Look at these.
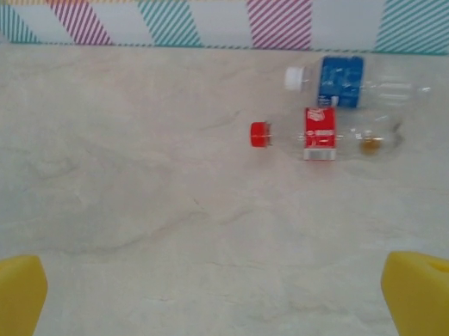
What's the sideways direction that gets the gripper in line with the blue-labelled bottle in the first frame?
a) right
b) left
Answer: a) right
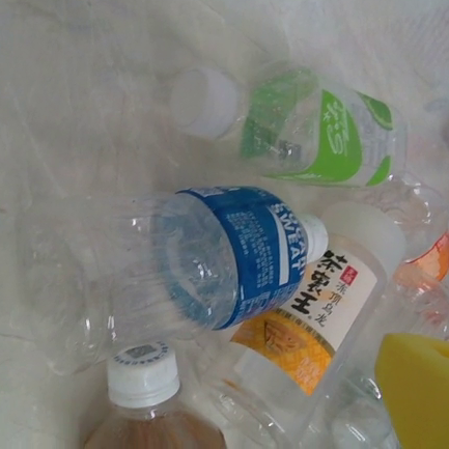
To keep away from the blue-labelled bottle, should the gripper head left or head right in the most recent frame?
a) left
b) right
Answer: b) right
